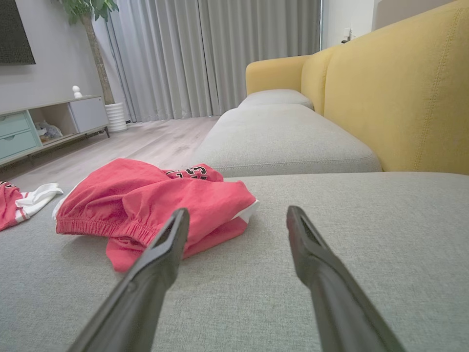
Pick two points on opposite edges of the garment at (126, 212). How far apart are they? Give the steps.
True span ~ 22.9 cm
Endpoints: (56, 229), (245, 186)
Apparent span = sqrt((245 - 56)**2 + (229 - 186)**2) = 194 px
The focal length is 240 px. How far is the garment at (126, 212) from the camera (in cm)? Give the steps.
Depth = focal length * true span / apparent span = 240 * 22.9 / 194 = 28.3 cm
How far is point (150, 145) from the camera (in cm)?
240.8
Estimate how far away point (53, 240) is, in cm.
32.3
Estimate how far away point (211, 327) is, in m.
0.20
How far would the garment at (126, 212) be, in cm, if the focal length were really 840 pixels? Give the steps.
Depth = focal length * true span / apparent span = 840 * 22.9 / 194 = 99.2 cm
